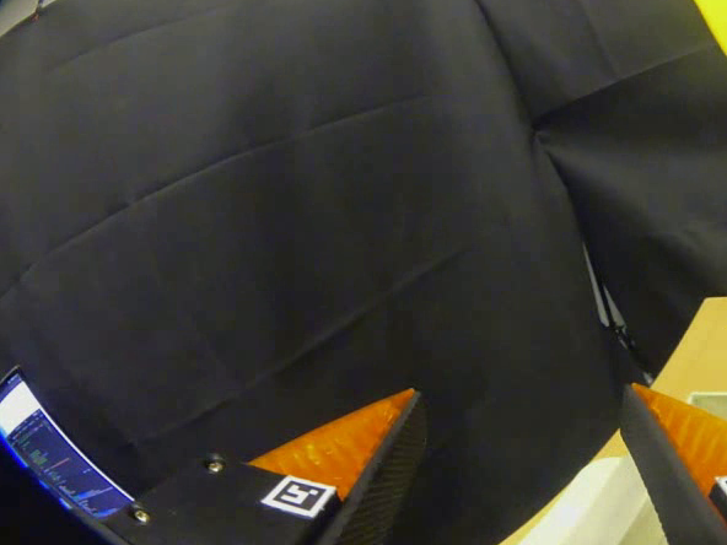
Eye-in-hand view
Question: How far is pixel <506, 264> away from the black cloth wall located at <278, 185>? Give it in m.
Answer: About 0.517 m apart.

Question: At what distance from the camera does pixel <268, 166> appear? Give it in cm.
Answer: That's 70.5 cm.

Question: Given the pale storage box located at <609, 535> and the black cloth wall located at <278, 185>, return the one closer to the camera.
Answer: The nearer one is the pale storage box.

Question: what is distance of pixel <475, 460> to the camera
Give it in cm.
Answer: Its depth is about 81.7 cm.

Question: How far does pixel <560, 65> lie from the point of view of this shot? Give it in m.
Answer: Pixel <560, 65> sits about 0.720 m away.

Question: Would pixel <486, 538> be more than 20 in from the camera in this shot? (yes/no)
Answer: Yes.

